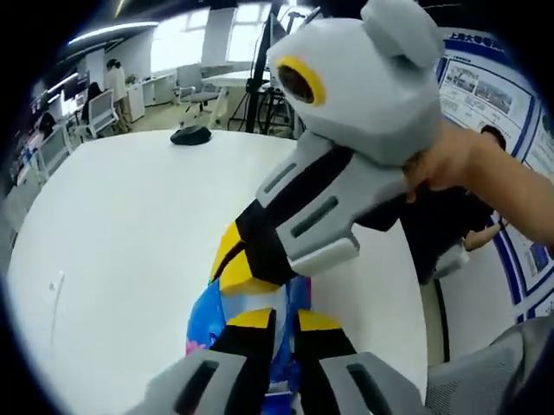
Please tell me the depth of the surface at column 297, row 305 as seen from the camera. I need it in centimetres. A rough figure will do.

Roughly 11 centimetres from the viewpoint.

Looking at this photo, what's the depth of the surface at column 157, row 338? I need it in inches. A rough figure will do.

Its depth is about 5 inches.

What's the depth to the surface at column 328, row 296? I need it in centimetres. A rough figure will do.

The surface at column 328, row 296 sits about 19 centimetres away.

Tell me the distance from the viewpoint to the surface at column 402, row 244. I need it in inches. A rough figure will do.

Depth: 10 inches.

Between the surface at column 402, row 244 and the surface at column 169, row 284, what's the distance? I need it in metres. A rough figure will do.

Best guess: 0.35 metres.

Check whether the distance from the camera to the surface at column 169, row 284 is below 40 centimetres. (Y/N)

Y

